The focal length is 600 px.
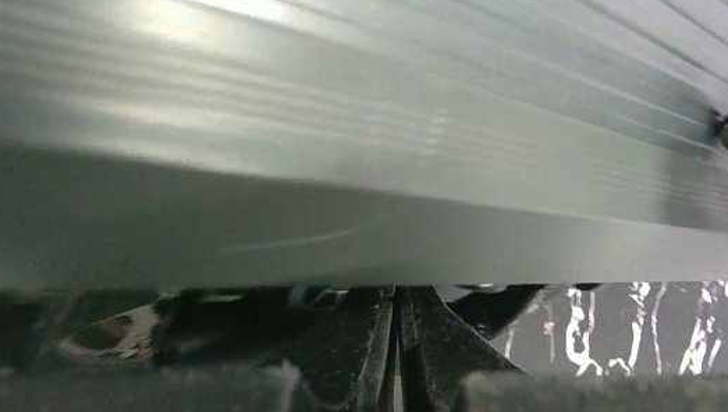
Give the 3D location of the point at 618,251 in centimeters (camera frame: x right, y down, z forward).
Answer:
(3.6, 0.6, 8.2)

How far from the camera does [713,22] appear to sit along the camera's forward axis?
0.256 ft

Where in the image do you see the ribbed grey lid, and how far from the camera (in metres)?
(382, 67), 0.048 metres

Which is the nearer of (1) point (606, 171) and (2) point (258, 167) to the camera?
(2) point (258, 167)

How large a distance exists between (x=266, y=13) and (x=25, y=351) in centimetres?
12.2

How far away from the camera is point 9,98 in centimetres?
3.4

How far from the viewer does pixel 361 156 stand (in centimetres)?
4.9

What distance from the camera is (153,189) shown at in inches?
1.63

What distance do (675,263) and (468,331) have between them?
0.119ft

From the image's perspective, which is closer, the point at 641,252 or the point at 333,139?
the point at 333,139

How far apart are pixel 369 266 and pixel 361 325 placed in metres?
0.04

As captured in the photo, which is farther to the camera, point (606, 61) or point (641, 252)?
point (641, 252)

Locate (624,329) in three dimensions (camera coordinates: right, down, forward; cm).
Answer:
(13.1, 6.2, 29.5)

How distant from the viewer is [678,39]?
7.4cm

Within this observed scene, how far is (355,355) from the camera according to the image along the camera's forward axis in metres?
0.09

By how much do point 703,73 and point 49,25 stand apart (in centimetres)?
7.9

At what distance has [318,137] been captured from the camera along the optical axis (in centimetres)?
4.6

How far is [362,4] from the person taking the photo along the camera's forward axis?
0.05m
